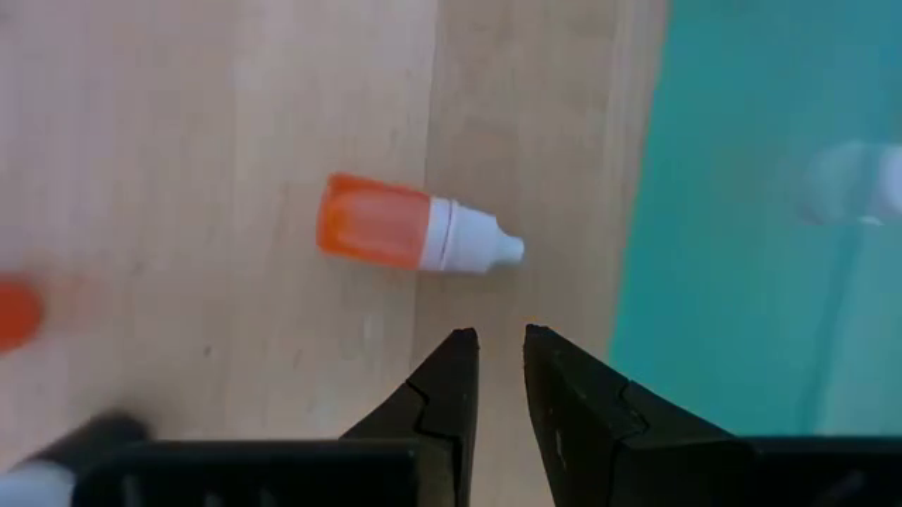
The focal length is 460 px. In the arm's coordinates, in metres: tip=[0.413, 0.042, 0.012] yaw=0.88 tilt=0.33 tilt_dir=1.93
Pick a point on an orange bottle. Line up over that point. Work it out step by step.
Orange bottle: at (20, 300)
Spot straight below the gripper: (480, 323)
Error right in the picture ~ -0.107 m
Error up in the picture ~ 0.010 m
Picture right, in the arm's axes = (cos(yaw), sin(yaw)) = (cos(0.88), sin(0.88)) = (0.637, 0.771)
Picture up, in the arm's axes = (-sin(yaw), cos(yaw)) = (-0.771, 0.637)
Move = error right * picture right + error up * picture up = -0.107 * (0.637, 0.771) + 0.010 * (-0.771, 0.637) = (-0.076, -0.076) m
Goal = tip + move = (0.413, 0.042) + (-0.076, -0.076) = (0.337, -0.034) m
Length of the move = sqrt((-0.076)**2 + (-0.076)**2) = 0.107 m
Lined up before moving (within 0.02 m)? 0.107 >= 0.02, so no
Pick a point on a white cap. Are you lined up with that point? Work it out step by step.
White cap: at (468, 245)
Spot straight below the gripper: (480, 323)
Error right in the picture ~ -0.006 m
Error up in the picture ~ 0.022 m
Picture right, in the arm's axes = (cos(yaw), sin(yaw)) = (cos(0.88), sin(0.88)) = (0.637, 0.771)
Picture up, in the arm's axes = (-sin(yaw), cos(yaw)) = (-0.771, 0.637)
Move = error right * picture right + error up * picture up = -0.006 * (0.637, 0.771) + 0.022 * (-0.771, 0.637) = (-0.021, 0.009) m
Goal = tip + move = (0.413, 0.042) + (-0.021, 0.009) = (0.392, 0.051) m
Length of the move = sqrt((-0.021)**2 + 0.009**2) = 0.023 m
Lined up (within 0.02 m)? 0.023 >= 0.02, so no
